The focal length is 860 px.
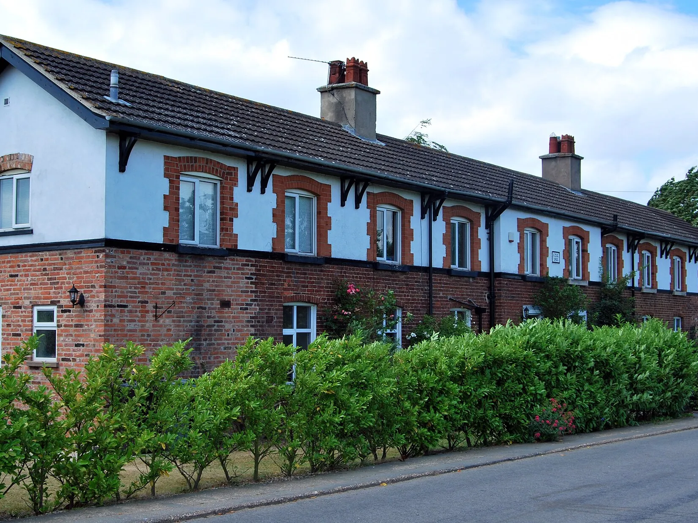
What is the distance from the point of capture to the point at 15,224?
14759 millimetres

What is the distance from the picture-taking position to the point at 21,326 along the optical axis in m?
14.4

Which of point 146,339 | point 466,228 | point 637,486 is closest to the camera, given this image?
point 637,486

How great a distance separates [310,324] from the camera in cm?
1725

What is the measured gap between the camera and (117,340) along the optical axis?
1340 centimetres

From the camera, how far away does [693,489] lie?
33.2 feet

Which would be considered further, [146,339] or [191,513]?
[146,339]

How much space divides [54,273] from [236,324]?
3.29m

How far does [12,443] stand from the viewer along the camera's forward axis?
780cm

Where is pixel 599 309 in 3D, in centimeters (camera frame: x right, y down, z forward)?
(775, 147, 2691)

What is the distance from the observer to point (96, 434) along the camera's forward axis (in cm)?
866

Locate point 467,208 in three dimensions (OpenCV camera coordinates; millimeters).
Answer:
(3046, -1352, 22189)

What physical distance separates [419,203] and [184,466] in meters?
10.5

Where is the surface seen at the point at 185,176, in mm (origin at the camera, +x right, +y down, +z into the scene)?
(-2841, -1476, 14890)

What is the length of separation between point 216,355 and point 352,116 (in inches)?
367

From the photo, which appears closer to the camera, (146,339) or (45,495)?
(45,495)

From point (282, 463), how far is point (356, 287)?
266 inches

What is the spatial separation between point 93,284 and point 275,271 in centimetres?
388

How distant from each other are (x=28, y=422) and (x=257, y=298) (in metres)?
7.60

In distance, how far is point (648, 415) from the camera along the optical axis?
18.2 meters

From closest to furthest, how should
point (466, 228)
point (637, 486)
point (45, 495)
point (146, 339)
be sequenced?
point (45, 495) → point (637, 486) → point (146, 339) → point (466, 228)

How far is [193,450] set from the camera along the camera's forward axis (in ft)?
30.8

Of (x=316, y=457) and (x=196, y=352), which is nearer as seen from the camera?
(x=316, y=457)
